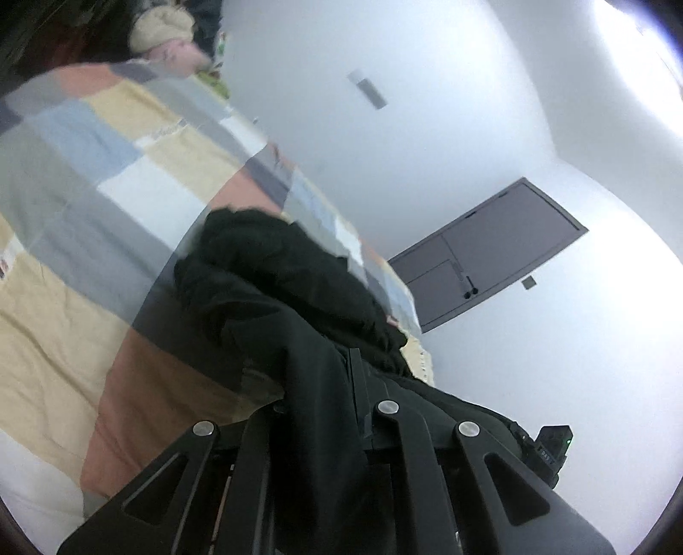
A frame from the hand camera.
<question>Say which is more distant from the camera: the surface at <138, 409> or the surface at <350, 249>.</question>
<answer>the surface at <350, 249></answer>
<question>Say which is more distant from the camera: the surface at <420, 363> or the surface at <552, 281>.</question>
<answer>the surface at <552, 281></answer>
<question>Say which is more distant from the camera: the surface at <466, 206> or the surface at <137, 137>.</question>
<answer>the surface at <466, 206></answer>
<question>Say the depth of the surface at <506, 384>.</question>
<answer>124.4 centimeters</answer>
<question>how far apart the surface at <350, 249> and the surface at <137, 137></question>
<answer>84.8 centimeters</answer>
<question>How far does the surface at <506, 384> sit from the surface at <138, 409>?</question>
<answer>166.8 centimeters</answer>
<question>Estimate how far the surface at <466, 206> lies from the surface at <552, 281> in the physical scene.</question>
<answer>111.3 centimeters</answer>
